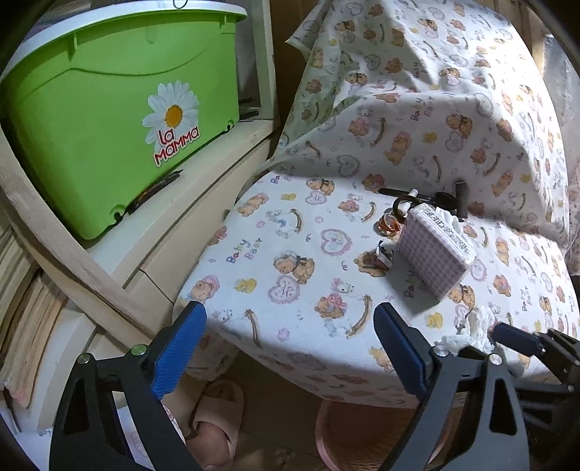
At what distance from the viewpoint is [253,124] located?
1.418 ft

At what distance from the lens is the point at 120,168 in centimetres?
20.6

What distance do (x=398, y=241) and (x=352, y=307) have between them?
0.275 ft

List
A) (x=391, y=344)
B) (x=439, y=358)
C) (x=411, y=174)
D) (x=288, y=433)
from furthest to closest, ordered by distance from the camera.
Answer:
(x=288, y=433) → (x=411, y=174) → (x=391, y=344) → (x=439, y=358)

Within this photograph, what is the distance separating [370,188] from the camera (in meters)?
0.28

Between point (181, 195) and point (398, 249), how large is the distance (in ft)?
0.88

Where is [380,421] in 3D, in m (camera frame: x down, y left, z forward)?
(0.421, -0.214, 0.361)

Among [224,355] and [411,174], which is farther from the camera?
[224,355]

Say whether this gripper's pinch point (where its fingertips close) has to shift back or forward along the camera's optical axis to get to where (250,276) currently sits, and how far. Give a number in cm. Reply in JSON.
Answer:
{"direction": "forward", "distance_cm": 6.7}

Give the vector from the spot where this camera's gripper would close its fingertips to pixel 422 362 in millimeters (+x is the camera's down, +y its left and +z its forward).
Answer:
(7, -46, -73)

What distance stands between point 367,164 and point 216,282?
23.4cm

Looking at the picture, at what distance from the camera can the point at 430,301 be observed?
6.49 inches

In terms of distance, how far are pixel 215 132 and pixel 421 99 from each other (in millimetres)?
346

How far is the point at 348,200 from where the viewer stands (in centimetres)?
26.5

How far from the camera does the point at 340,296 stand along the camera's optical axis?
0.586ft

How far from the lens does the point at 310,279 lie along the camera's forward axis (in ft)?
0.63

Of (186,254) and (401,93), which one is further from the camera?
(186,254)

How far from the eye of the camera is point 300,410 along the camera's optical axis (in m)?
0.43

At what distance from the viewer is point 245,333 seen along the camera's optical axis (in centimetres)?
16.2

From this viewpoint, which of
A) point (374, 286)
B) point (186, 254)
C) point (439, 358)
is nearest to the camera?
point (439, 358)

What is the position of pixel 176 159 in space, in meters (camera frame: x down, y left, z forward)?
(-0.128, 0.175, 0.300)

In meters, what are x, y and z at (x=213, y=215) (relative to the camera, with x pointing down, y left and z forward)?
(-0.043, 0.123, 0.347)

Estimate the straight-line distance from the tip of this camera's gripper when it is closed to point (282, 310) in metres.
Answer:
0.05

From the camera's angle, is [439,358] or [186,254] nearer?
[439,358]

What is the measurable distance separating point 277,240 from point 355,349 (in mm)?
130

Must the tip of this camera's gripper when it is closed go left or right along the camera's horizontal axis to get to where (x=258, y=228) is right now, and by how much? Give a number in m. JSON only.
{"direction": "left", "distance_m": 0.032}

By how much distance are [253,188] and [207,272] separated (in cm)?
13.6
